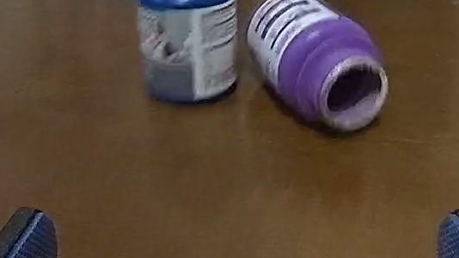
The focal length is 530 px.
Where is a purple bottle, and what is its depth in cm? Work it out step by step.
Location: (320, 59)
Opposite edges: (283, 100), (353, 21)
Apparent size = √((353 - 283)² + (100 - 21)²) = 106 px
Physical size ≈ 6.1 cm
Depth = focal length × physical size / apparent size = 530 × 6.1 / 106 = 30.5 cm
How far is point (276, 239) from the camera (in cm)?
23.0
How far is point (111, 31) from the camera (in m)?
0.457
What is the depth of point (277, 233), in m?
0.233
